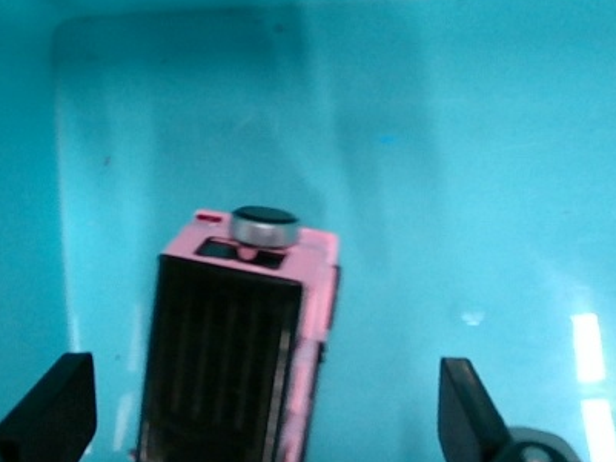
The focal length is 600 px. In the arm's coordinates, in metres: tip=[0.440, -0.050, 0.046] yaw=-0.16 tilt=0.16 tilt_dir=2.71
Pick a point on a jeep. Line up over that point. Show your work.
Jeep: at (238, 390)
Where the gripper would land: (271, 370)
Error right in the picture ≈ -0.004 m
Error up in the picture ≈ 0.004 m
Picture right, in the arm's axes = (cos(yaw), sin(yaw)) = (cos(-0.16), sin(-0.16)) = (0.987, -0.159)
Picture up, in the arm's axes = (-sin(yaw), cos(yaw)) = (0.159, 0.987)
Move = error right × picture right + error up × picture up = -0.004 × (0.987, -0.159) + 0.004 × (0.159, 0.987) = (-0.003, 0.005) m
Goal = tip + move = (0.440, -0.050) + (-0.003, 0.005) = (0.437, -0.045) m
Distance to move = √((-0.003)² + 0.005²) = 0.006 m
Lined up already (within 0.02 m)? 0.006 < 0.02, so yes
